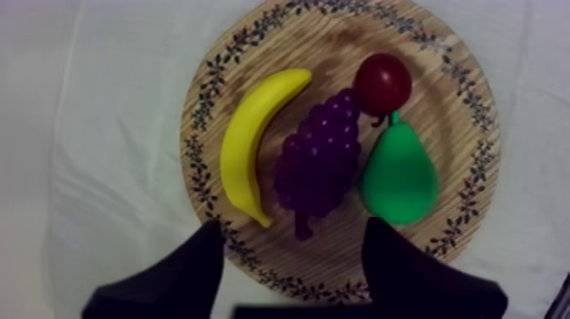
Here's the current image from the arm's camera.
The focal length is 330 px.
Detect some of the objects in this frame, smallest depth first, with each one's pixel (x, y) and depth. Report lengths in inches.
- green pear: [399, 185]; 9.7 in
- red cherry: [382, 83]; 9.9 in
- purple grape bunch: [317, 164]; 10.6 in
- round wooden plate: [452, 109]; 10.9 in
- yellow banana: [246, 127]; 11.7 in

